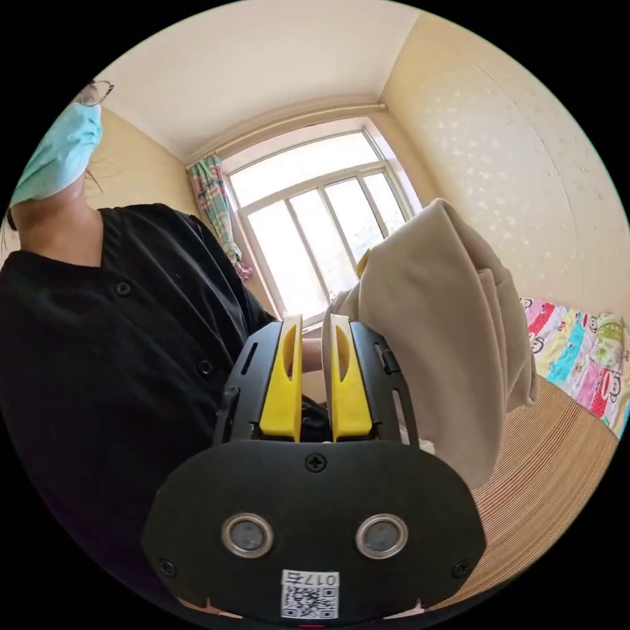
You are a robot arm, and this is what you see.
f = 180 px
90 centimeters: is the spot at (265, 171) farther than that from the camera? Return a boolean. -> True
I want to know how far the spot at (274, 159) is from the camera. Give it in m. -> 1.497 meters.
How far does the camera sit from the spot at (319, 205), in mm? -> 1659 millimeters.
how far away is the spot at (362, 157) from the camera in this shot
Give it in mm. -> 1520 millimeters.
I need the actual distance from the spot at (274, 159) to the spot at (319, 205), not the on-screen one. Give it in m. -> 0.757 meters.
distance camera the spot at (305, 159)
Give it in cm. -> 151.3 centimeters.
